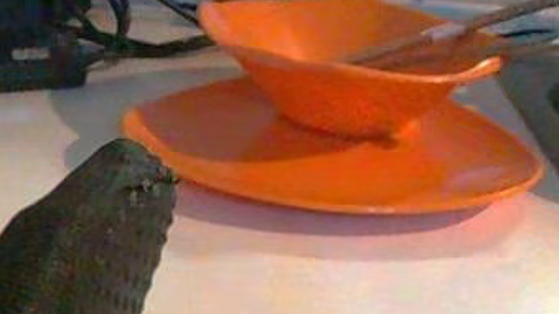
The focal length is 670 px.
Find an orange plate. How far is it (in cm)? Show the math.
Pixel: (353, 176)
Edges: (122, 125), (540, 175)
Apparent size = √((540 - 122)² + (175 - 125)²) = 421 px
Real size ≈ 23.1 cm
Distance = focal length · real size / apparent size = 670 · 23.1 / 421 = 36.8 cm
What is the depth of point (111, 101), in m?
0.471
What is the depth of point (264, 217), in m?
0.333
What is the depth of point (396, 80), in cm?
34.5
